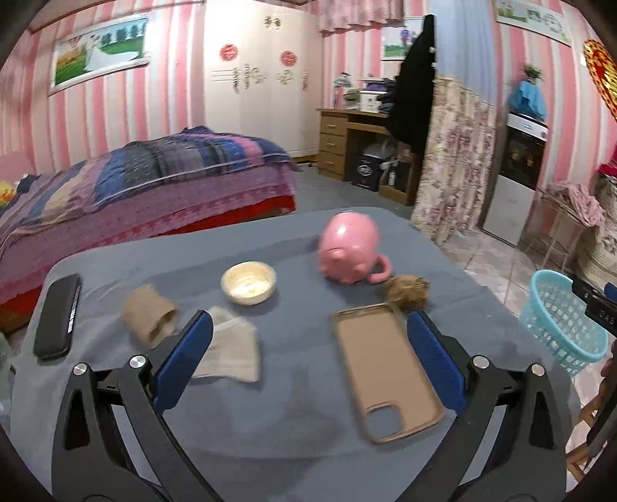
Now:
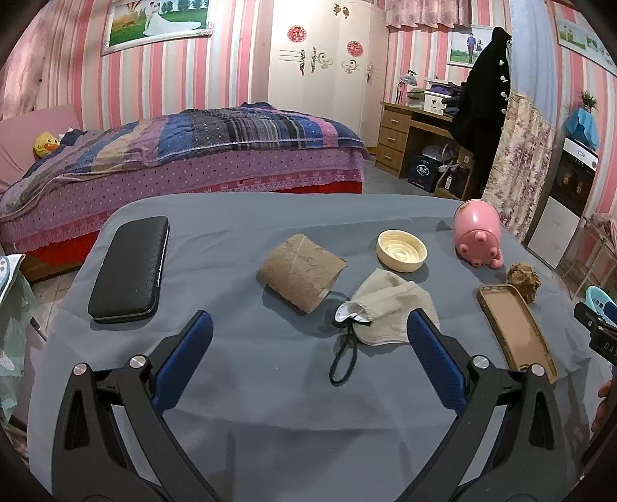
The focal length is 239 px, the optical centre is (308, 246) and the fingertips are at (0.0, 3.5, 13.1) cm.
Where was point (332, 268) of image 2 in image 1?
[159, 313]
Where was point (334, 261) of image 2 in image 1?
[163, 306]
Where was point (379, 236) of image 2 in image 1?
[227, 272]
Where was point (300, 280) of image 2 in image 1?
[138, 325]
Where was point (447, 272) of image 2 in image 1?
[302, 298]
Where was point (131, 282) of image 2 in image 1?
[55, 330]
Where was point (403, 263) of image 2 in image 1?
[246, 296]
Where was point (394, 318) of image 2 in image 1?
[213, 354]
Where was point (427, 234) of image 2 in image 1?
[298, 257]
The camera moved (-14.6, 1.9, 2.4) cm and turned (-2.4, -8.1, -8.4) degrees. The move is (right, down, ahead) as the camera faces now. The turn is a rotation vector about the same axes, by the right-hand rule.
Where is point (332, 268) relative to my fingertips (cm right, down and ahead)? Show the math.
In image 1: (159, 313)
Lens distortion: too large to triangulate
Depth by eye ≈ 19.4 cm
Right of the camera = (x - centre x) * depth / focal length = (332 - 308) * 19.4 / 239 = 1.9 cm
Down from the camera = (y - centre y) * depth / focal length = (268 - 246) * 19.4 / 239 = 1.8 cm
Offset = (right, down, depth) - fingertips = (1.9, 1.8, 19.4) - (0.0, 3.5, 13.1) = (1.9, -1.7, 6.3) cm
If I closed now, would that point be between the fingertips? no
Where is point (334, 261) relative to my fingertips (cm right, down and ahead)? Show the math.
In image 1: (163, 306)
Lens distortion: too large to triangulate
Depth by eye ≈ 20.0 cm
Right of the camera = (x - centre x) * depth / focal length = (334 - 308) * 20.0 / 239 = 2.2 cm
Down from the camera = (y - centre y) * depth / focal length = (261 - 246) * 20.0 / 239 = 1.3 cm
Offset = (right, down, depth) - fingertips = (2.2, 1.3, 20.0) - (0.0, 3.5, 13.1) = (2.2, -2.2, 6.9) cm
If I closed now, would that point be between the fingertips? no
